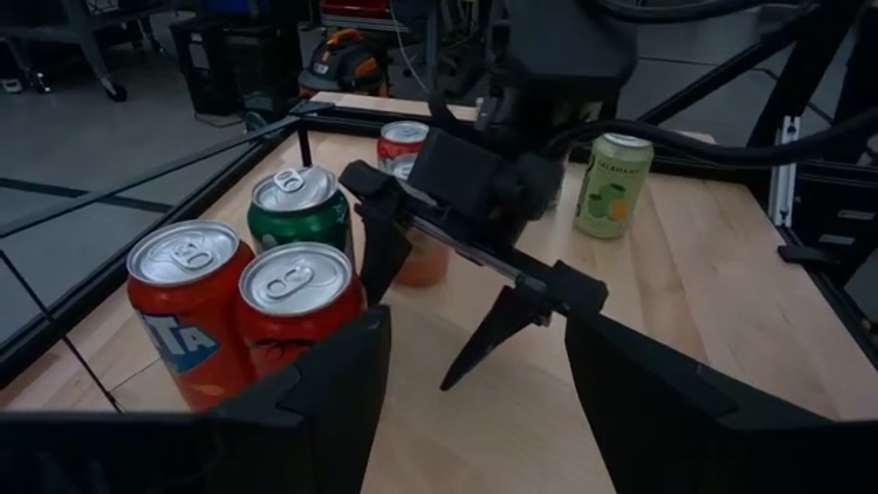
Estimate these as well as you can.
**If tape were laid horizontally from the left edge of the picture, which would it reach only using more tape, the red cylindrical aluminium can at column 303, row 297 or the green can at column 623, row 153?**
the green can

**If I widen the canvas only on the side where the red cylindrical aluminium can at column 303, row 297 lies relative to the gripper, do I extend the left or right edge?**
left

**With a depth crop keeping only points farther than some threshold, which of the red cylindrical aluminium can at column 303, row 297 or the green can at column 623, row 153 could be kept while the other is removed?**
the green can

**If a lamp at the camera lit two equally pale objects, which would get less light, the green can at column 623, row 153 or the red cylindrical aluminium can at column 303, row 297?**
the green can

